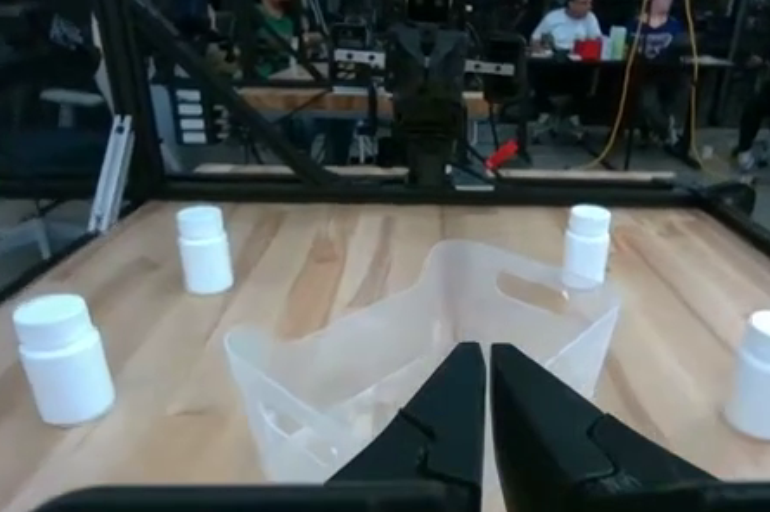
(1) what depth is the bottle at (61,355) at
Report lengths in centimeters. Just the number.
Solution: 32.3
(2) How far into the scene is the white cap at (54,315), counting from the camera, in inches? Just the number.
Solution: 12.6
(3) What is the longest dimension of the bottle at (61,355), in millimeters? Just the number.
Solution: 79
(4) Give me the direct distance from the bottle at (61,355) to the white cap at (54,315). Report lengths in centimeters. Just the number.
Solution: 2.3
